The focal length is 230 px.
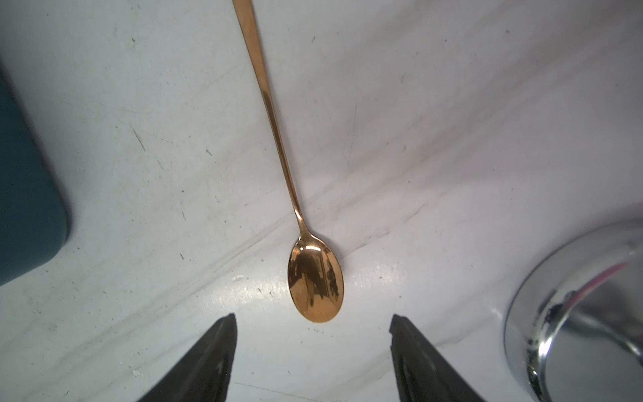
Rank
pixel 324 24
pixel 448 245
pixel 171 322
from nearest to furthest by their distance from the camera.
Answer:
1. pixel 324 24
2. pixel 448 245
3. pixel 171 322

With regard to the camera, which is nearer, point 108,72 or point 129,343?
point 108,72

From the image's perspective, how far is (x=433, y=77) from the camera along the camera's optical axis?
0.134 m

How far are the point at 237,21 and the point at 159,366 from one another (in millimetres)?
269

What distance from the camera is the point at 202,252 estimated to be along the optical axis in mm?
175

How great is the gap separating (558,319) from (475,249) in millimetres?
56

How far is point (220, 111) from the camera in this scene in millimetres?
151

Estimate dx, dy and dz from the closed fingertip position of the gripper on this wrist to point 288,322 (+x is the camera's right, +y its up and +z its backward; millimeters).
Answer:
(-20, -40, -86)

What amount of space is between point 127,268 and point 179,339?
0.072 m

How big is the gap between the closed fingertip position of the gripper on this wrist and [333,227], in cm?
7.4

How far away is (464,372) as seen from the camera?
175 millimetres

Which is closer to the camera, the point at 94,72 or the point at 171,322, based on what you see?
the point at 94,72

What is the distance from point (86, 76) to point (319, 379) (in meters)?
0.276

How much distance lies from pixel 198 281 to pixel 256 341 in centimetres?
6.7

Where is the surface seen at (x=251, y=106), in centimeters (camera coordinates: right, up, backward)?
(-4.0, 5.8, -14.8)

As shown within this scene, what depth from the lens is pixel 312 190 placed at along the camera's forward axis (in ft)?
0.511

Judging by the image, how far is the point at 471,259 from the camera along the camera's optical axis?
15.5 cm

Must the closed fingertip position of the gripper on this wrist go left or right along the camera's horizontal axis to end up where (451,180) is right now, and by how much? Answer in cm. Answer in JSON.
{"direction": "right", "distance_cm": 8.9}

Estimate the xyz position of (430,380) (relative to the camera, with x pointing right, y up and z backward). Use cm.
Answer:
(3.5, -5.0, -6.7)

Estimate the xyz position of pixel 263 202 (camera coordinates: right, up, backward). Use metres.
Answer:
(-0.035, -0.001, -0.161)

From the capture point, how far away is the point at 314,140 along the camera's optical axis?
0.487ft

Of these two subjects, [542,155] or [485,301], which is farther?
[485,301]

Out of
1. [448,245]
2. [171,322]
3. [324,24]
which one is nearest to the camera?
[324,24]

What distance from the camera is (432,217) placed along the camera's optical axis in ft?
0.498

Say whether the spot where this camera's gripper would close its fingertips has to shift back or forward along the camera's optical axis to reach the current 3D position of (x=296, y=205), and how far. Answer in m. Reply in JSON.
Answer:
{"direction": "forward", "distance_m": 0.063}

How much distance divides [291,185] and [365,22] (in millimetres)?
102

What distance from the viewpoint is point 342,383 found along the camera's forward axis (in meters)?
0.188
